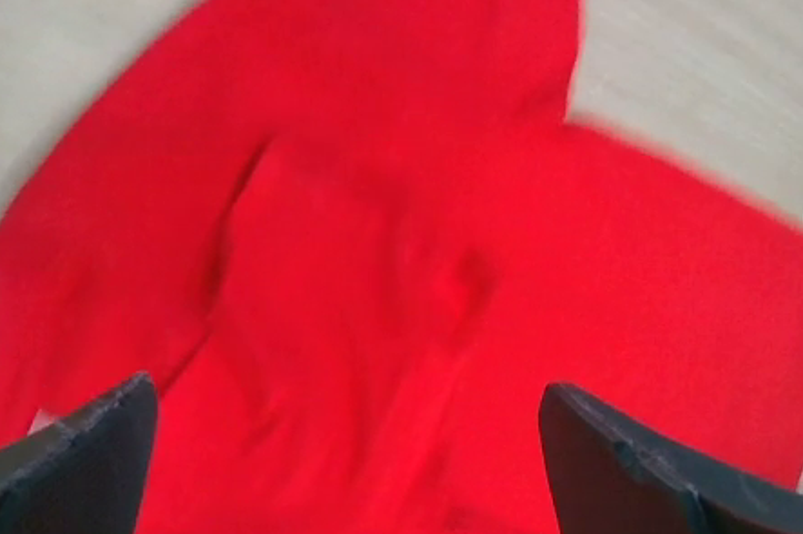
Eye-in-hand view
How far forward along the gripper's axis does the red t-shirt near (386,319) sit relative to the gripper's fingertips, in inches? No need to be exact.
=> 6 inches from the fingertips.
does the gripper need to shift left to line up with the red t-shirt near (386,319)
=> no
